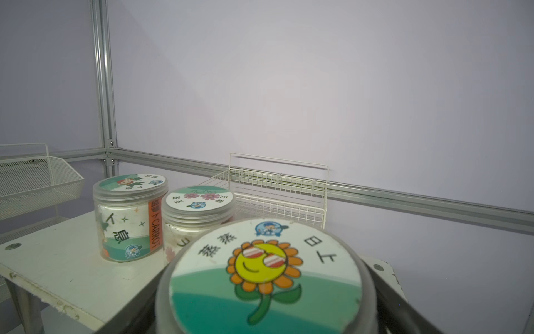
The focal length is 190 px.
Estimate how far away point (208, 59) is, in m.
0.510
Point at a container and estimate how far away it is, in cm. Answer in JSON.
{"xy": [266, 275], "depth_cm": 7.1}
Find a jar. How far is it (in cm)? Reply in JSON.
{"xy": [199, 208], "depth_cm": 19.4}
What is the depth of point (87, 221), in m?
0.310
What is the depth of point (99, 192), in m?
0.217
